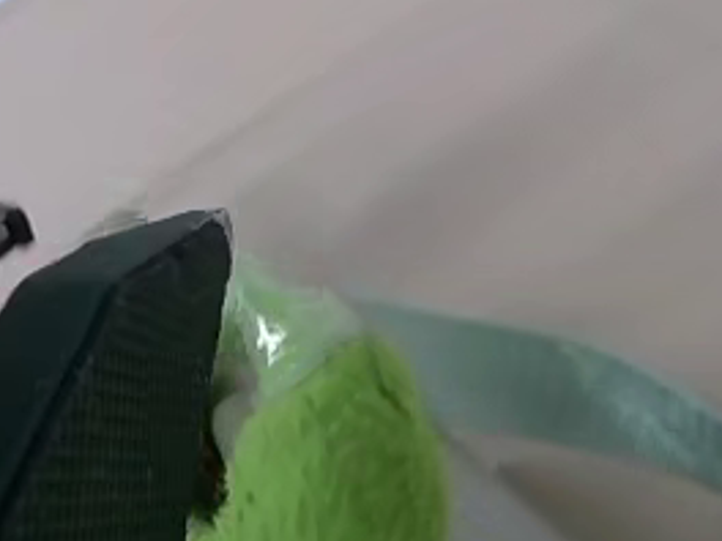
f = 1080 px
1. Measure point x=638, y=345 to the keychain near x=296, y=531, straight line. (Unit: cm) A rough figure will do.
22
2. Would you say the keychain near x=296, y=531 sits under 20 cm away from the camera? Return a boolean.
True
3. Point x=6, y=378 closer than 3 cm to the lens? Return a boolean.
False
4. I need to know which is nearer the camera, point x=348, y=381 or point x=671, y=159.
point x=348, y=381
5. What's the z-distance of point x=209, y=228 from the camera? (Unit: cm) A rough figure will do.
10
